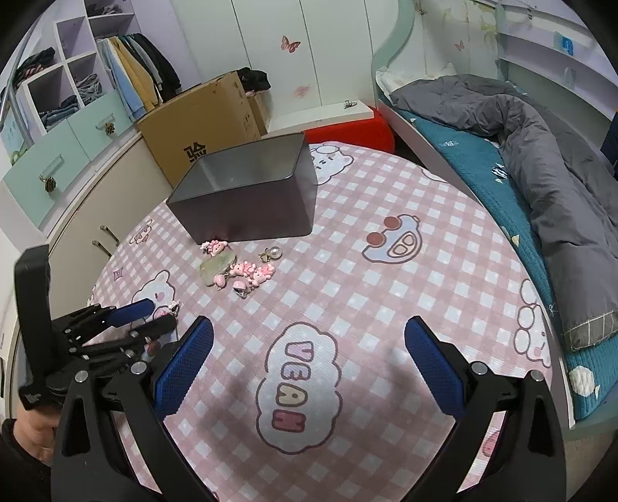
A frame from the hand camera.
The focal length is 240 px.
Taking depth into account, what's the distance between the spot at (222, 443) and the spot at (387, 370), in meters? They're about 0.13 m apart.
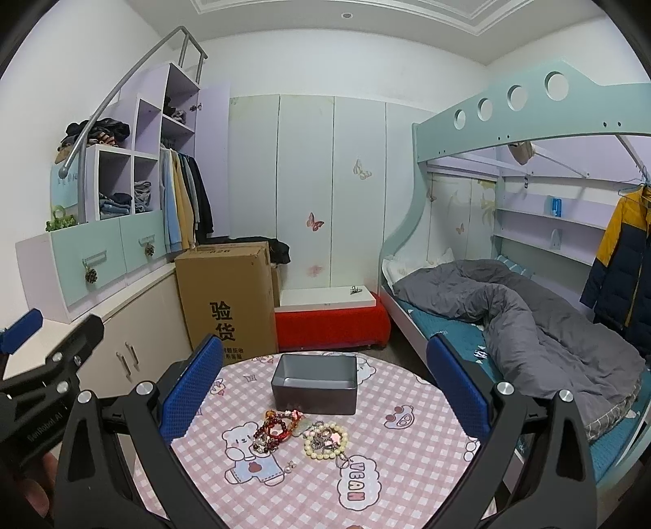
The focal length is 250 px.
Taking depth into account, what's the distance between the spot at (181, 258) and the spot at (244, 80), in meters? They're about 1.40 m apart.
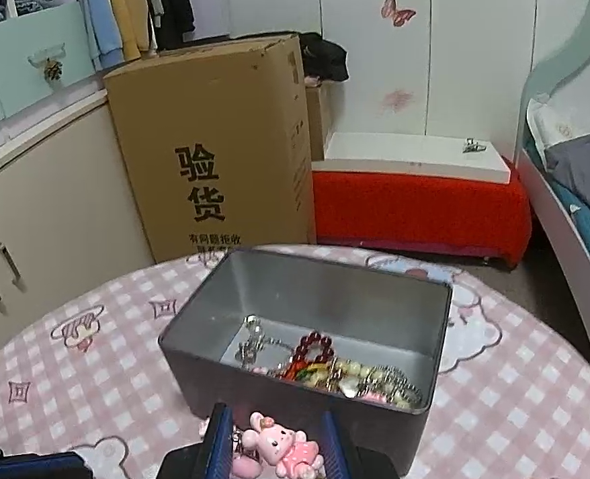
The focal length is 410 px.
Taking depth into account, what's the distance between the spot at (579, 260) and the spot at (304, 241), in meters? They're about 0.78 m apart.
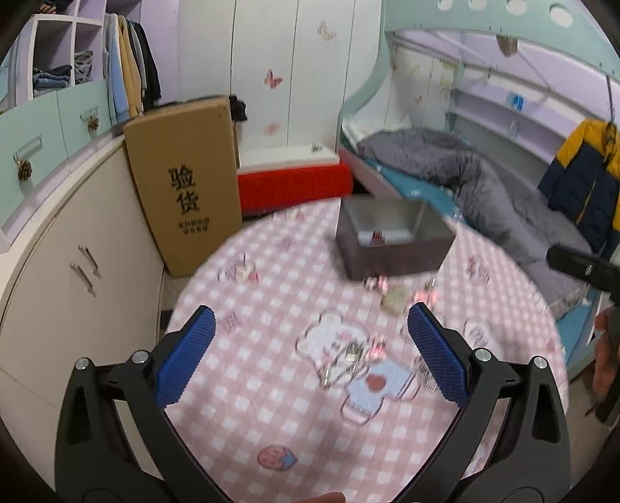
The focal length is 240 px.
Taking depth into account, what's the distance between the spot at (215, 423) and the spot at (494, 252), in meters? They're about 0.49 m apart.
